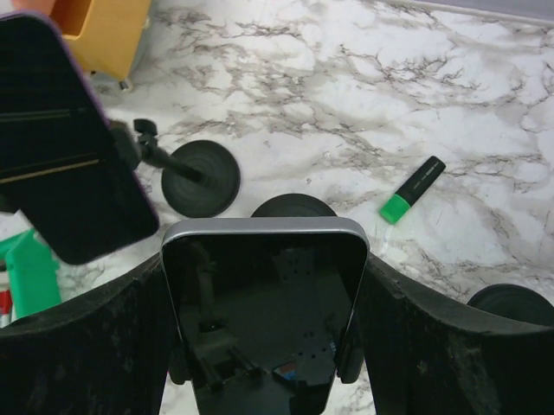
Estimate the real-world distance between point (42, 87) and point (91, 282). approximately 14.6 inches
Give me the range from the camera to point (292, 351). approximately 5.5 inches
How far from the camera would you say point (461, 211) is? approximately 17.2 inches
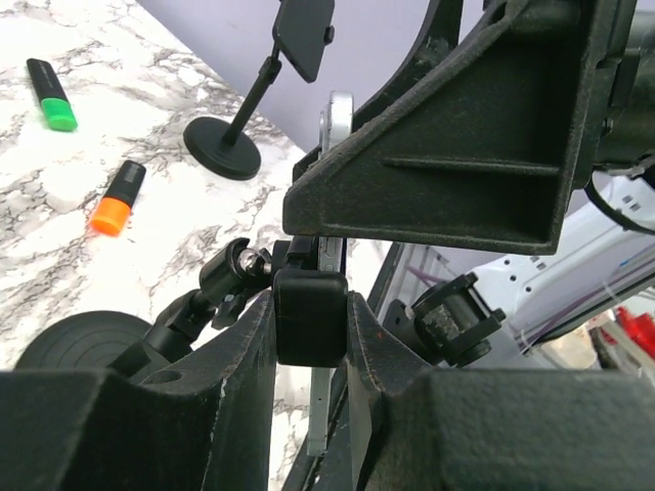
Estimate the real-world distance between point (625, 249) and point (118, 346). approximately 29.1 inches
Give me the range from the camera to point (461, 175). approximately 4.7 inches
How far from the camera would you say point (118, 346) is? approximately 11.9 inches
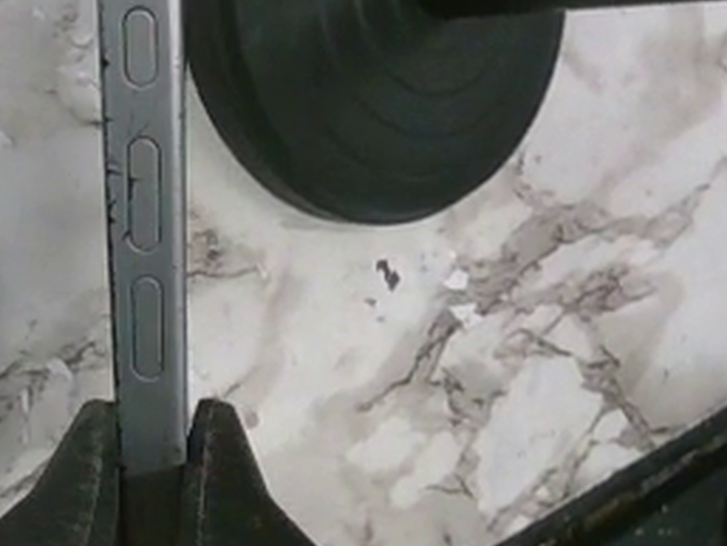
Estimate the real-world distance between point (247, 338) and point (114, 18). approximately 6.6 inches
Give me the range from the camera to point (561, 306). approximately 13.3 inches
How far from the camera would you say point (669, 431) is? approximately 15.3 inches
